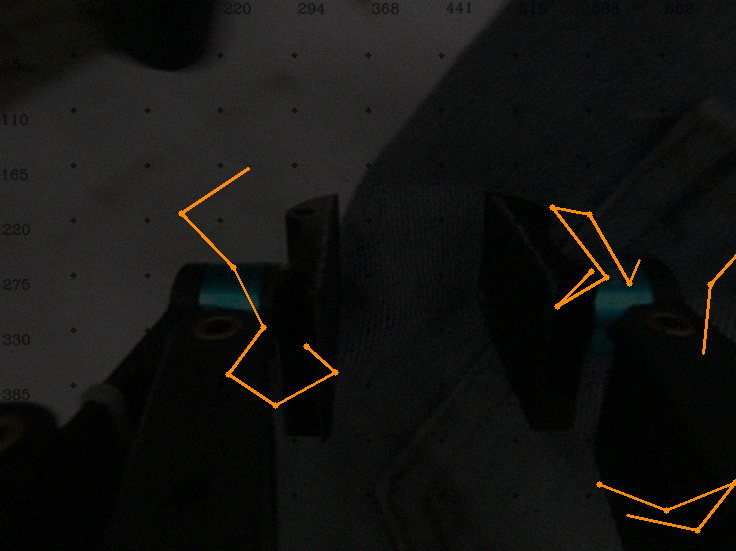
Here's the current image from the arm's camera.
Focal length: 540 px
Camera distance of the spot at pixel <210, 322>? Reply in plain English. Around 76 mm.
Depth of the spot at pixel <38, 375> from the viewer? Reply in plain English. The camera is 138 mm from the spot at pixel <38, 375>.
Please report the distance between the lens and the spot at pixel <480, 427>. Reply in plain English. 123 mm from the camera.
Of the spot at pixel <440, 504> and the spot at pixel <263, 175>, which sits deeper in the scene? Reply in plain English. The spot at pixel <263, 175>, I'd say.
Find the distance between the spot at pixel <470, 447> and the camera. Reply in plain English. 122 mm.
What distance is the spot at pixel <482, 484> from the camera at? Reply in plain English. 119 mm, roughly.
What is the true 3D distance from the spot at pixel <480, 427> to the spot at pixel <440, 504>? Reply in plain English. Roughly 19 mm.
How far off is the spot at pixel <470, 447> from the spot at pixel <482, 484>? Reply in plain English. They're about 8 mm apart.
